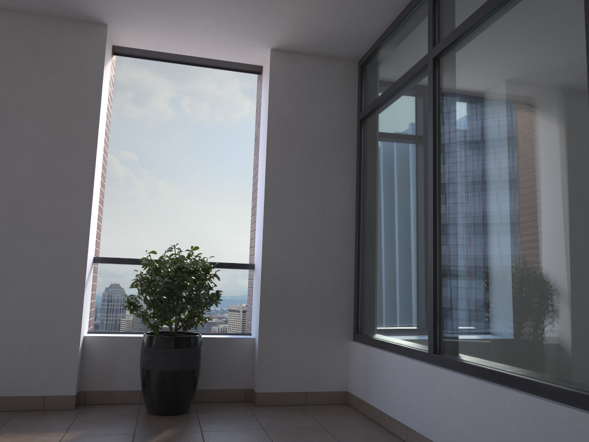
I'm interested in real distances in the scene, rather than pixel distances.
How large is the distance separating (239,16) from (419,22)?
132cm

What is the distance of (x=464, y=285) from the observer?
2.71m

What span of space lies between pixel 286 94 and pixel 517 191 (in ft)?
7.93

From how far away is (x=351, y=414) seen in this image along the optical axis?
376 centimetres

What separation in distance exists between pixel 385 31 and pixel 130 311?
2814mm

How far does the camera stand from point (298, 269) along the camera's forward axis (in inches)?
163

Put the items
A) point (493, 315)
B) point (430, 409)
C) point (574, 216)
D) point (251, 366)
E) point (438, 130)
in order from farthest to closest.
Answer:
point (251, 366), point (438, 130), point (430, 409), point (493, 315), point (574, 216)

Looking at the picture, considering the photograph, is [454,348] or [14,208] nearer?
[454,348]

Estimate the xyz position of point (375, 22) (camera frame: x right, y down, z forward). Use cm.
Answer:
(61, -149, 383)

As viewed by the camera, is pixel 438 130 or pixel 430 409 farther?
pixel 438 130

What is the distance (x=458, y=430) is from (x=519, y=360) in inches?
22.4

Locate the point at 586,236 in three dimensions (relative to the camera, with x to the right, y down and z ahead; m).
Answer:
(1.11, 0.06, 1.94)

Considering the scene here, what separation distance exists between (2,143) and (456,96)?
3160mm

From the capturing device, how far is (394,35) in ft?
12.5

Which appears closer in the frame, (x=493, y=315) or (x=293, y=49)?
(x=493, y=315)

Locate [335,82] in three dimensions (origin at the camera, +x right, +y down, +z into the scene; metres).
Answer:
(0.35, -1.20, 4.41)

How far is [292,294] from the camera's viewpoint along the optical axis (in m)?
4.09

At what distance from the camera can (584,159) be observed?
1.97 m

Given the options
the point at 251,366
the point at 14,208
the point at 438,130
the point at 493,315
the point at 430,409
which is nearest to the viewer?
the point at 493,315

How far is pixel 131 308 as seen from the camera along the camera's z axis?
3558 mm

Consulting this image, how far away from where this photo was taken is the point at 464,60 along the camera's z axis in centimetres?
286

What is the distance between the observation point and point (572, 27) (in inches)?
81.8

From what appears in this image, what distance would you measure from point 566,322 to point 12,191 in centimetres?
359
